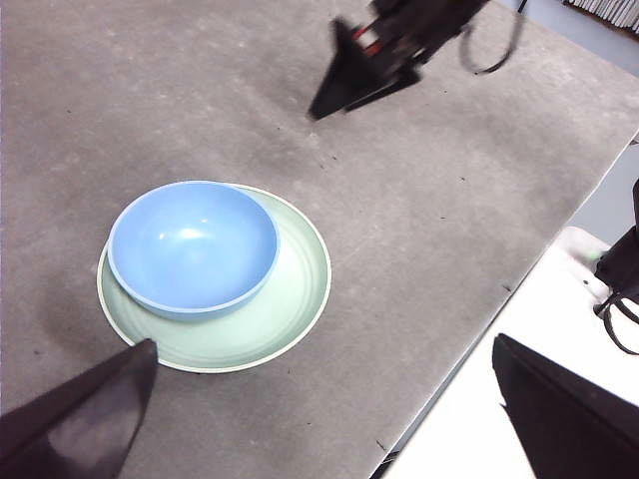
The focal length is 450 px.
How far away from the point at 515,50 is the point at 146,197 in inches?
27.81

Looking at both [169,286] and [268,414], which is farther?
[169,286]

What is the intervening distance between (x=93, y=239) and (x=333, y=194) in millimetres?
249

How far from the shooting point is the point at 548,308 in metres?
0.465

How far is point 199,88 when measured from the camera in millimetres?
589

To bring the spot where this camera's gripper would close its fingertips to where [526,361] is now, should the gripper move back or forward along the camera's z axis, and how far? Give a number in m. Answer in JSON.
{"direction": "back", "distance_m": 0.020}

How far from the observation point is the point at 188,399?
35.5cm

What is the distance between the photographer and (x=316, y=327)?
16.20 inches

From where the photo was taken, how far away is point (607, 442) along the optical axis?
0.078 metres

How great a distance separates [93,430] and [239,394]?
284 mm

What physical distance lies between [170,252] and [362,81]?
23.2 centimetres

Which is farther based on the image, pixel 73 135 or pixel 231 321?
pixel 73 135

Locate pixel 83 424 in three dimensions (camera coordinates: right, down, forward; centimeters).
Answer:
(-4.9, 3.7, 9.1)

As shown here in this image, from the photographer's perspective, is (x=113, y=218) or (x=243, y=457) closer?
(x=243, y=457)

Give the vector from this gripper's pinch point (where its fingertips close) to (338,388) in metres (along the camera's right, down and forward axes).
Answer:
(0.009, 0.095, 0.257)

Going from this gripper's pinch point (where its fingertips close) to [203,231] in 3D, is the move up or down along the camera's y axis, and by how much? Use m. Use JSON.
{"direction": "up", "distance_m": 0.038}

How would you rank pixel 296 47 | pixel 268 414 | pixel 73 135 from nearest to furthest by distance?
pixel 268 414, pixel 73 135, pixel 296 47

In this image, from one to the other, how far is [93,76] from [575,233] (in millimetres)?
617

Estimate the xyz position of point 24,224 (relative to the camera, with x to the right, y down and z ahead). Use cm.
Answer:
(-28.2, -1.5, 42.4)

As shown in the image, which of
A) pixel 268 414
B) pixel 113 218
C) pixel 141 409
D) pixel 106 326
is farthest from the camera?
pixel 113 218

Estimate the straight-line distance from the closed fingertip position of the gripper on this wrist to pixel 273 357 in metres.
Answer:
0.262

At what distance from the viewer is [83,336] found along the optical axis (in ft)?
1.222

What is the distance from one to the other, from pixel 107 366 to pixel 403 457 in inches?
11.99

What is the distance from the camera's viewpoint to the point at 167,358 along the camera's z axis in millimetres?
367

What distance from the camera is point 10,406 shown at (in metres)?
0.331

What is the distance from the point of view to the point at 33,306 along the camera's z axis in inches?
14.92

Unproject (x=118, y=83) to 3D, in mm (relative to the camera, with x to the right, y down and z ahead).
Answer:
(-259, -195, 566)
